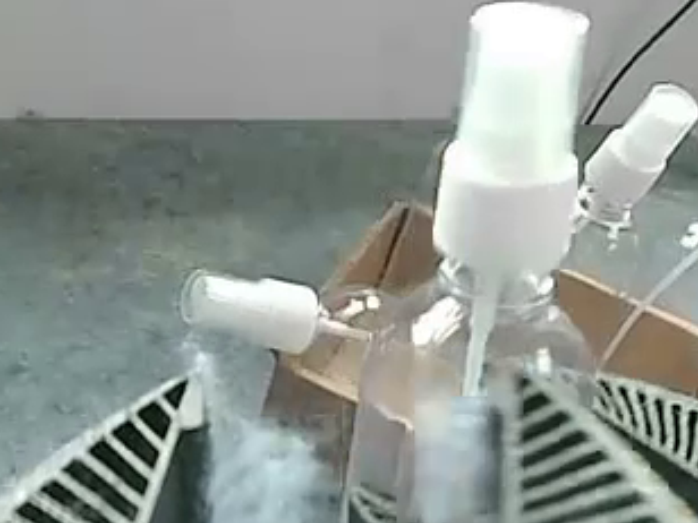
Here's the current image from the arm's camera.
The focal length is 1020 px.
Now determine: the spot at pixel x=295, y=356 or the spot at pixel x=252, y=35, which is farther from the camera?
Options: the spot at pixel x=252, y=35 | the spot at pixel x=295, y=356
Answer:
the spot at pixel x=252, y=35
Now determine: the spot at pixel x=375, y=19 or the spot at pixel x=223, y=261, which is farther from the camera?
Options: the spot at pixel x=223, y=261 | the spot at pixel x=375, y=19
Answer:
the spot at pixel x=375, y=19
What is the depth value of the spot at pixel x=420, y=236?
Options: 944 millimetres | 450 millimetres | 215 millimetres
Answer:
450 millimetres
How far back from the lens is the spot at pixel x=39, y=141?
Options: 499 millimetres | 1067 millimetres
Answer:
499 millimetres
